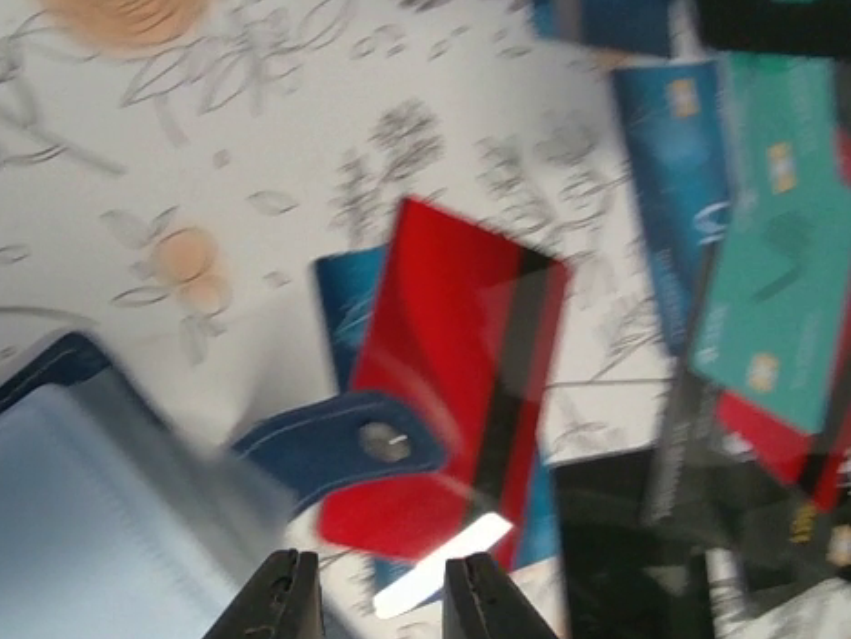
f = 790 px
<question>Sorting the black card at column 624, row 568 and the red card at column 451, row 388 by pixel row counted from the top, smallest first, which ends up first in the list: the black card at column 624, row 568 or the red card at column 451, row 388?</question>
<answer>The red card.</answer>
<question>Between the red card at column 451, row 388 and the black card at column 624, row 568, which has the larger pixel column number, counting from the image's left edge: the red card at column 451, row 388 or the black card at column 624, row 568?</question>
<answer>The black card.</answer>
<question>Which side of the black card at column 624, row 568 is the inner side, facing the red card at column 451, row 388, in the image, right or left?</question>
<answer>Left.</answer>
